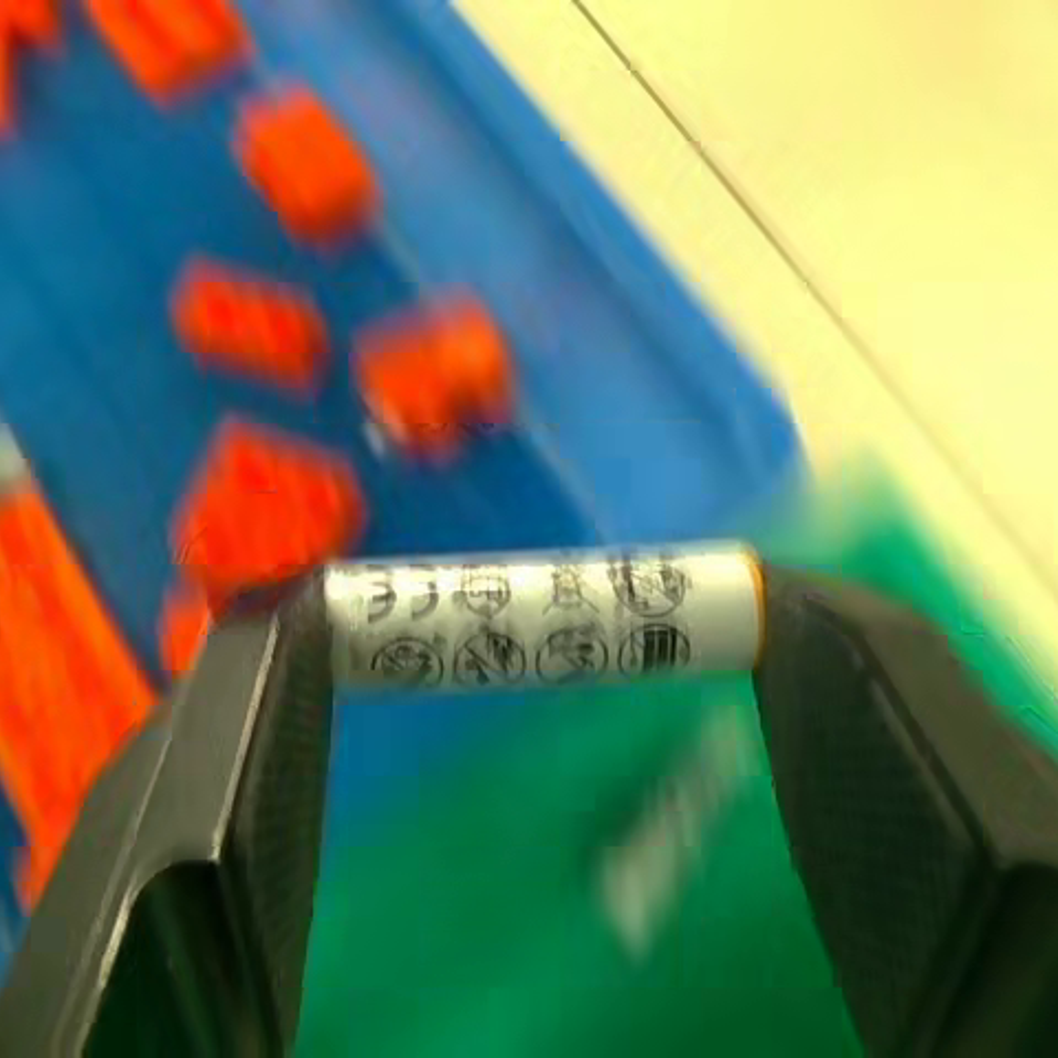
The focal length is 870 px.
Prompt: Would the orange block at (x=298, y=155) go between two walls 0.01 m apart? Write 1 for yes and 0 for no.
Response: 0

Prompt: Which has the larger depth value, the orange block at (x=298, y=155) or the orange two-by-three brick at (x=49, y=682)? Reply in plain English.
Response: I'd go with the orange block.

